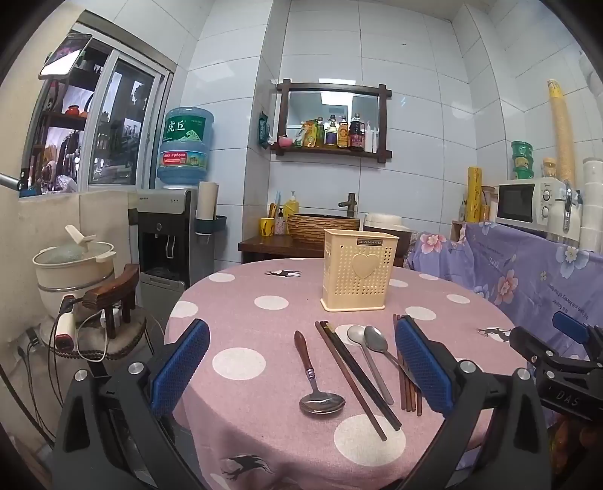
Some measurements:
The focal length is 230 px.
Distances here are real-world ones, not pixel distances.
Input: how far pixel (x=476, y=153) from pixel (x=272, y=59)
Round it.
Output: About 156 cm
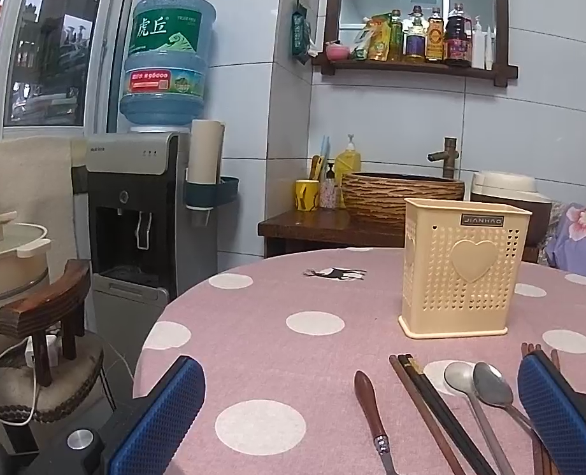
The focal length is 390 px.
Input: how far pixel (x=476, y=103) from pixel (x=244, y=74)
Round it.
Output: About 84 cm
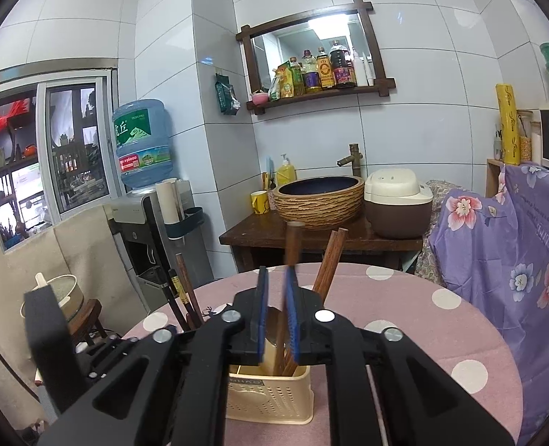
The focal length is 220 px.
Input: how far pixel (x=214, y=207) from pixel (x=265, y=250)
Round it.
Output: About 30 cm
